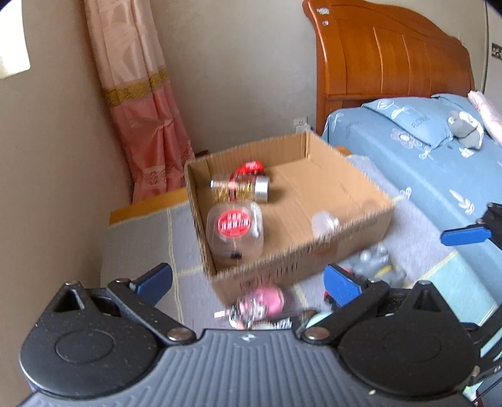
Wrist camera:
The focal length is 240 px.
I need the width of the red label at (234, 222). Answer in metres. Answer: Best guess: 0.043 m.
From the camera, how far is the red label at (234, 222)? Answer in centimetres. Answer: About 30.5 cm from the camera.
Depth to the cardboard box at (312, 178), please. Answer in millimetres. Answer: That's 428 mm.
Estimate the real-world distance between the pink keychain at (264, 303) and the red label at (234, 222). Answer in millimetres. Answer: I'd say 110 mm.
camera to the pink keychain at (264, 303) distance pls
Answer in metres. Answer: Roughly 0.253 m from the viewpoint.
